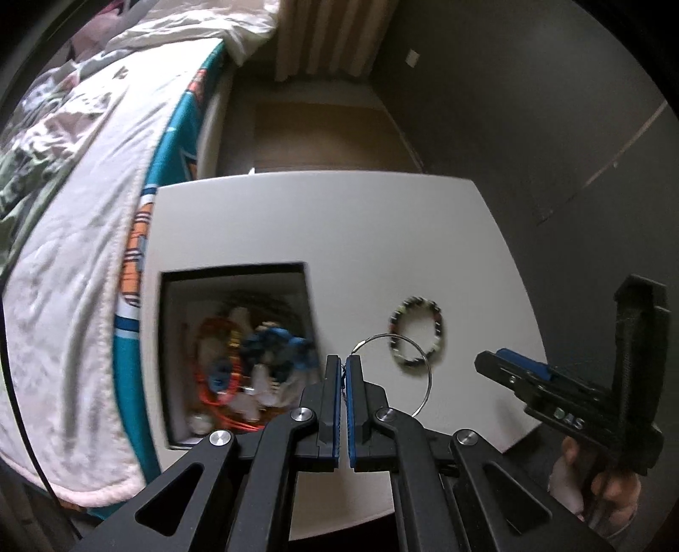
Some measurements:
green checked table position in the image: No green checked table visible
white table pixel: (339, 220)
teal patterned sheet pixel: (178, 136)
